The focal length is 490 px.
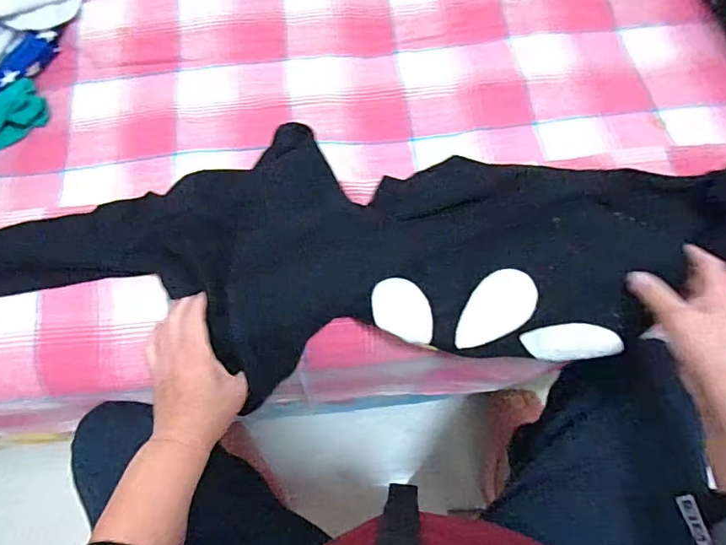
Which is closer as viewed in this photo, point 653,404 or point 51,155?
point 653,404

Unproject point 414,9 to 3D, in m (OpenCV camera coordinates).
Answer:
(0.068, -0.355, 0.669)

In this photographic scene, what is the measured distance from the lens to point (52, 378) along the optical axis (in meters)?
0.485

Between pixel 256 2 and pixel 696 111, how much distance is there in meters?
0.574

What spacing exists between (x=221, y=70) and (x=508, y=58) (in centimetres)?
37.0

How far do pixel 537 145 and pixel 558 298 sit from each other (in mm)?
206

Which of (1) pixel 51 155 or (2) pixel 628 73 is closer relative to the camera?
(1) pixel 51 155

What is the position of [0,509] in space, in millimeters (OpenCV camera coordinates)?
(-811, 532, 1019)

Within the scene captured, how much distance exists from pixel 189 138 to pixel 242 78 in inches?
4.54

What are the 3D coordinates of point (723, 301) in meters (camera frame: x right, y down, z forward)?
(0.304, 0.025, 0.444)

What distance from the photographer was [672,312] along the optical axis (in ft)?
1.437

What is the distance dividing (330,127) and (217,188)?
16.6cm

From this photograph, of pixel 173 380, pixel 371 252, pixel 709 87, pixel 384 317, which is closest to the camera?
pixel 173 380

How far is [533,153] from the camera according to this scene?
1.943 feet

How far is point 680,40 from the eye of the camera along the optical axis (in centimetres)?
67.1

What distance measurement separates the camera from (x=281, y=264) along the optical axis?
0.487 metres

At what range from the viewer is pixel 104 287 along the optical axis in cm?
50.2

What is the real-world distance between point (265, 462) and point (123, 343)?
49.8 cm

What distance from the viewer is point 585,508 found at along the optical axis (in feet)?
1.671

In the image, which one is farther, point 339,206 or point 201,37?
point 201,37

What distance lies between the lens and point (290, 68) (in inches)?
24.58

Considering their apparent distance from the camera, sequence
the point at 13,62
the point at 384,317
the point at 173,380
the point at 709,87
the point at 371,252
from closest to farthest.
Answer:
the point at 173,380 < the point at 384,317 < the point at 371,252 < the point at 13,62 < the point at 709,87

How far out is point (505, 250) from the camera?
0.507 m
